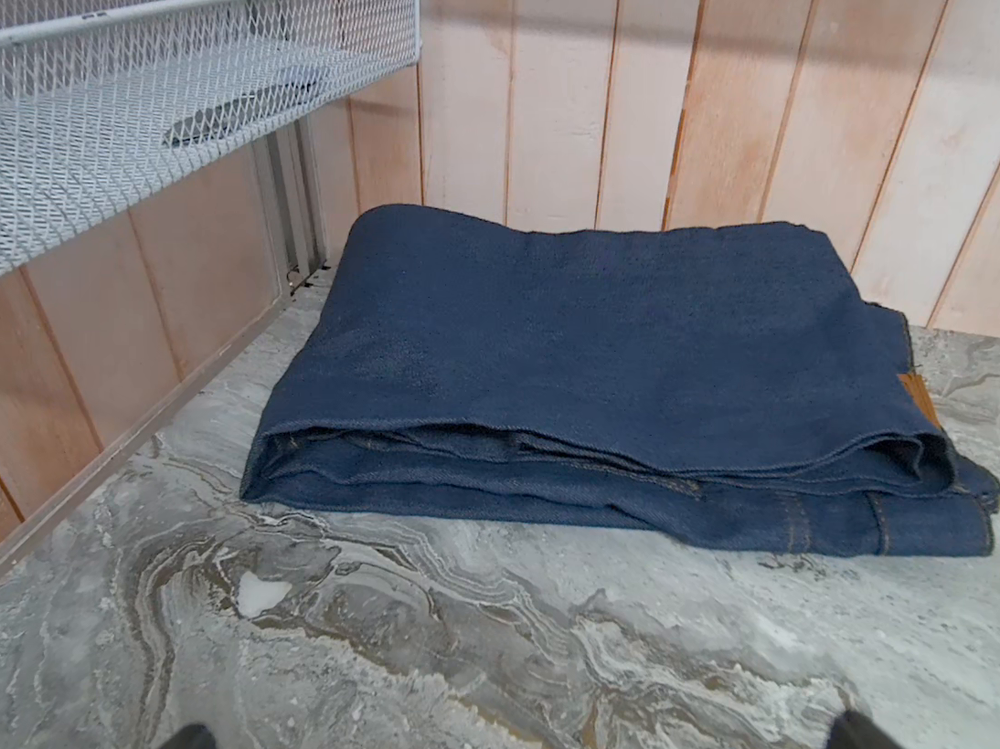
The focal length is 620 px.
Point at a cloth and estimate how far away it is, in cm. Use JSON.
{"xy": [590, 379], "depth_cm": 31.5}
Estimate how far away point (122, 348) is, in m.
0.368
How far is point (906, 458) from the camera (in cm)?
27.2
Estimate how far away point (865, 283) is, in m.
0.448
